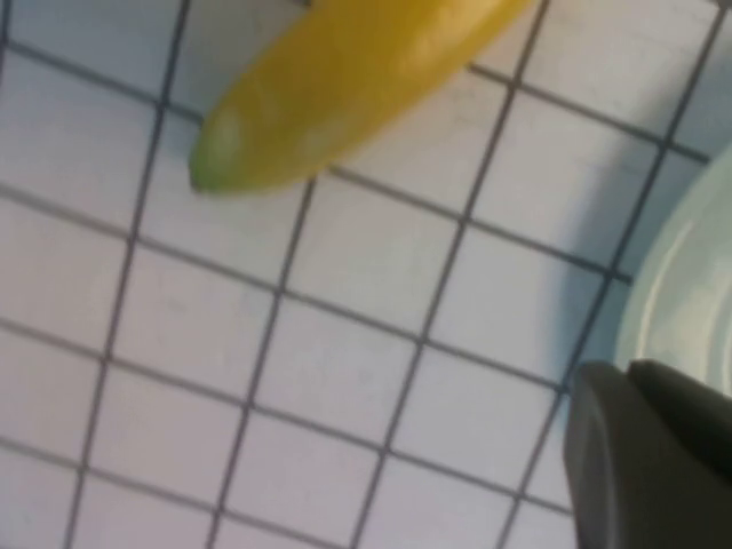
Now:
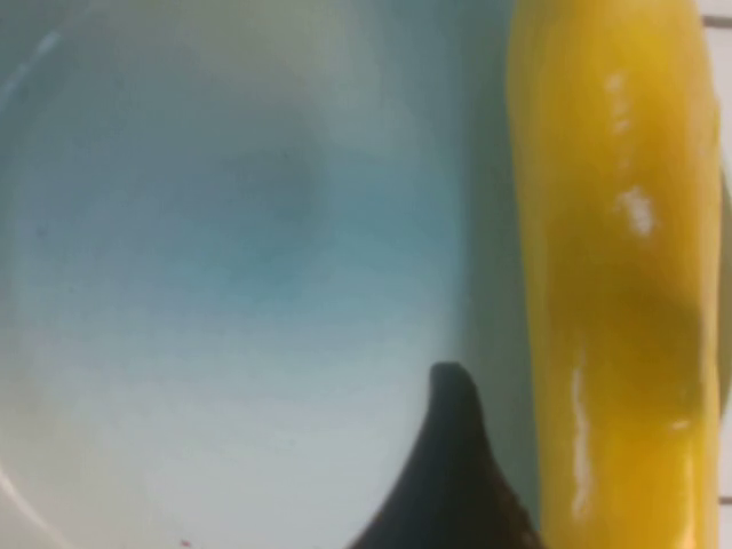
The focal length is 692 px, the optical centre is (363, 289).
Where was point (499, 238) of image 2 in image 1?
out of view
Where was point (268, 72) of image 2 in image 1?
out of view
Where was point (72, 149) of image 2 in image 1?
out of view
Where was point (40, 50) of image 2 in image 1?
out of view
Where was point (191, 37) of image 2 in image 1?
out of view
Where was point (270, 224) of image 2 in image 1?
out of view
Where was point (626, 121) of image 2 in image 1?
out of view
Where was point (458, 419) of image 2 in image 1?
on the gripper
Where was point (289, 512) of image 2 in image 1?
out of view
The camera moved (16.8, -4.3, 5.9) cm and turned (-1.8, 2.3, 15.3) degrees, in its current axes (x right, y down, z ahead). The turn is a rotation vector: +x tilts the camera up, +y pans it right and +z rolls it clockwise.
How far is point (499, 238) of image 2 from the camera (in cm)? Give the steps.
Same point in image 1: out of view, so can't triangulate
Depth: about 16.2 cm
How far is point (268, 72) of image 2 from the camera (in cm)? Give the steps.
Same point in image 1: out of view, so can't triangulate
Depth: about 14.7 cm
